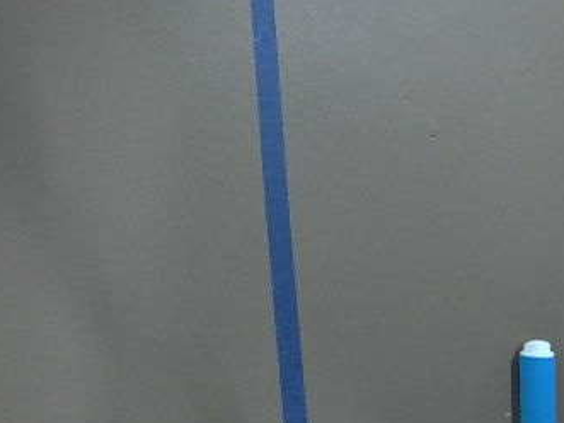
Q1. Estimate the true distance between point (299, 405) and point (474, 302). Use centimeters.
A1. 9.0 cm

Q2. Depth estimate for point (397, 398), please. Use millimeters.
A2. 340 mm

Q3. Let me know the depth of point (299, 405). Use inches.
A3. 13.0 in

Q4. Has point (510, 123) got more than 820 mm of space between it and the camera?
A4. Nope

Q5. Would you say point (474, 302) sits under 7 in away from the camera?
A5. Nope

